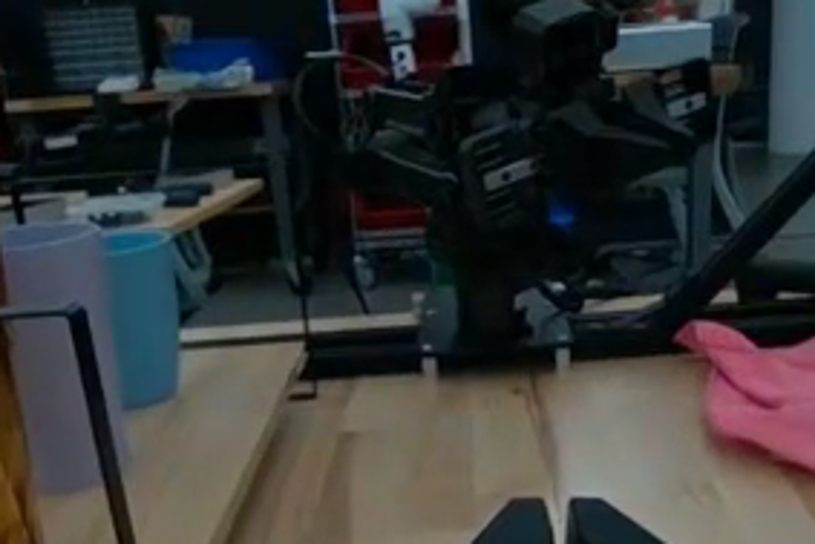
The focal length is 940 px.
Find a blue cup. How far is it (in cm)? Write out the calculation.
Position in the image: (139, 251)
Edges: (135, 231), (154, 400)
Size in pixels = √((154 − 135)² + (400 − 231)²) = 170 px
Physical size ≈ 10.8 cm
Depth = focal length × physical size ÷ size in pixels = 940 × 10.8 ÷ 170 = 59.7 cm
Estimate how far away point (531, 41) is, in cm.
60.9
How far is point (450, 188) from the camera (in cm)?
68.4
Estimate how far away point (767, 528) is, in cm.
48.9
